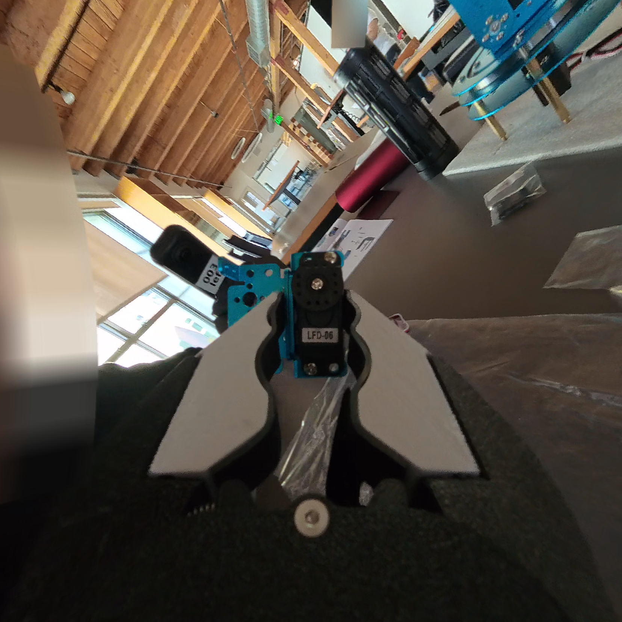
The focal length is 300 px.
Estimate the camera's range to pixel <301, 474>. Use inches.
Approximately 9.9 inches
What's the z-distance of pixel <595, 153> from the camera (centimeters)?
Approximately 20.8 centimeters
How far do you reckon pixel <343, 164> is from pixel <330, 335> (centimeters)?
Approximately 145.3 centimeters
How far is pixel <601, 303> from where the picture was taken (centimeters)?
Approximately 14.4 centimeters
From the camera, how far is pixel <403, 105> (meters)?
Approximately 0.386 meters
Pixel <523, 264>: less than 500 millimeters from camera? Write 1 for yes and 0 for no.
1
